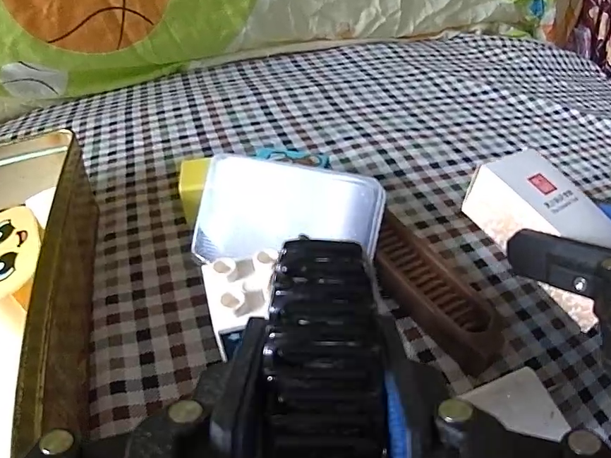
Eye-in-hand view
[request] A point further along the ray from the white building block at column 238, row 296 past the brown comb lies on which side of the brown comb, left or right?
[reply] Right.
[request] Which way would you flick the brown comb, right or left from the camera's view, to widen its gap to the yellow face toy?
[reply] Right.
[request] Shifting the yellow face toy which way, right or left in the camera view, would widen the horizontal gap between it and the white building block at column 238, row 296?
[reply] Left.
